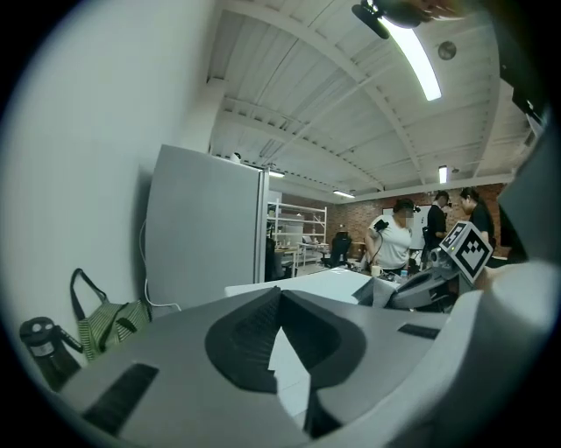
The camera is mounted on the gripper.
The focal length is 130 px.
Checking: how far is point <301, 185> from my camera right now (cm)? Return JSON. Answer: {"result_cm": 468.4}
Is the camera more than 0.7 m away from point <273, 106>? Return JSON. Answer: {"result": true}
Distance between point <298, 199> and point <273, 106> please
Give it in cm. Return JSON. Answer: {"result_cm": 340.1}
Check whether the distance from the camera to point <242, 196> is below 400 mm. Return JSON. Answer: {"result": false}
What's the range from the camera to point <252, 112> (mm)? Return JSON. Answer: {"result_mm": 1792}
